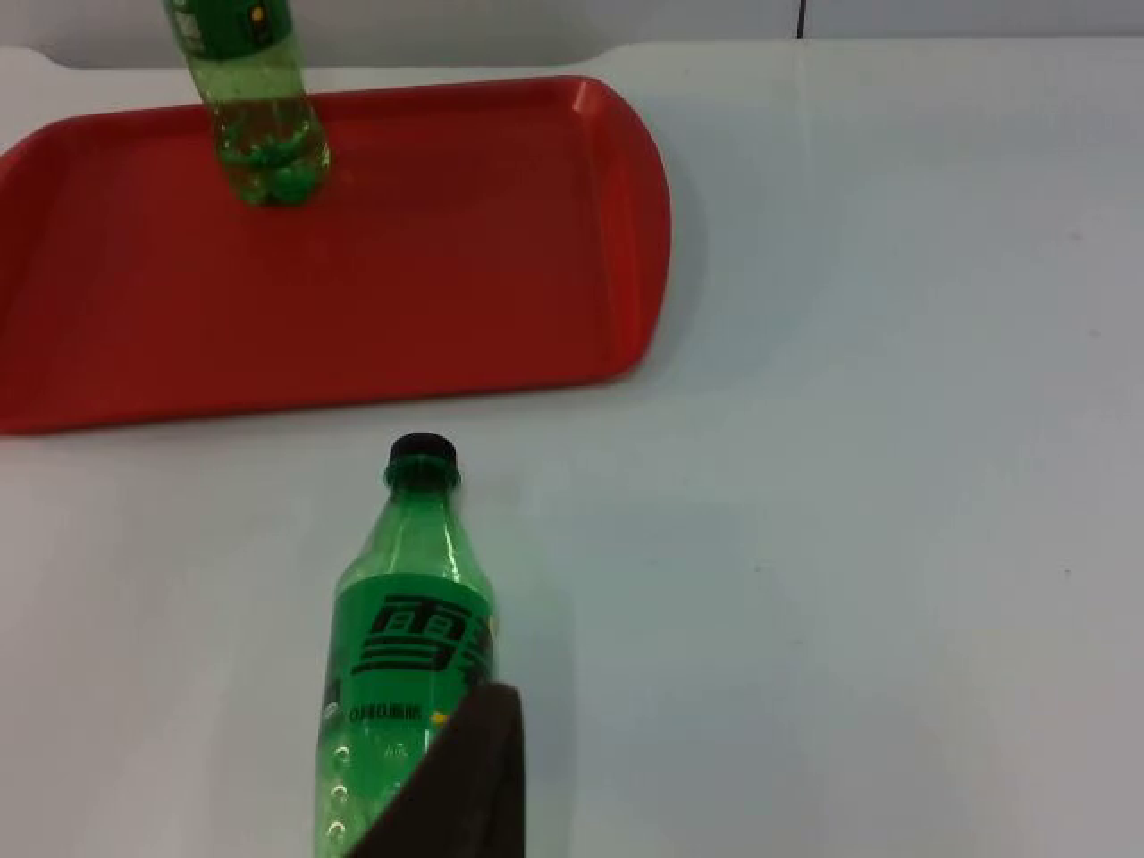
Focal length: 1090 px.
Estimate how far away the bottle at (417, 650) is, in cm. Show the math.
Actual size ≈ 5.7 cm
Endpoints: (332, 640), (491, 660)
Size in pixels = √((491 − 332)² + (660 − 640)²) = 160 px
Depth = focal length × actual size ÷ size in pixels = 1090 × 5.7 ÷ 160 = 38.8 cm
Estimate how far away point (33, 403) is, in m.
0.535
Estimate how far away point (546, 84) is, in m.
0.668
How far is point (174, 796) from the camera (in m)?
0.407
